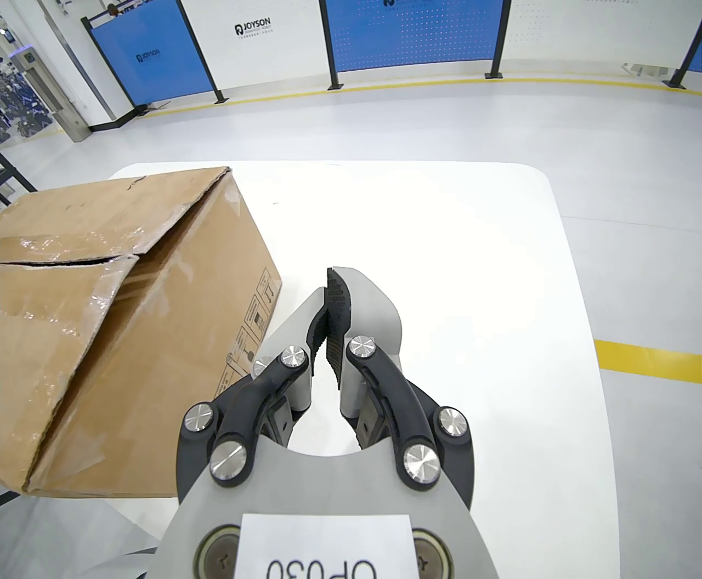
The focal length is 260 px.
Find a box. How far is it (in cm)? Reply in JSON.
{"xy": [140, 292], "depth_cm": 16.0}
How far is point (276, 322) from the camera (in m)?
0.317
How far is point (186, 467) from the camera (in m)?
0.063
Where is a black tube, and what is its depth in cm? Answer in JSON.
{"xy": [493, 73], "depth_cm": 201.8}
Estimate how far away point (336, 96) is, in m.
2.387
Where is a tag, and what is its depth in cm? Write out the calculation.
Location: (276, 545)
Opposite edges: (238, 546), (413, 546)
Apparent span = 413 - 238 = 175 px
Real span ≈ 3.2 cm
Depth = focal length · real span / apparent span = 260 · 3.2 / 175 = 4.8 cm
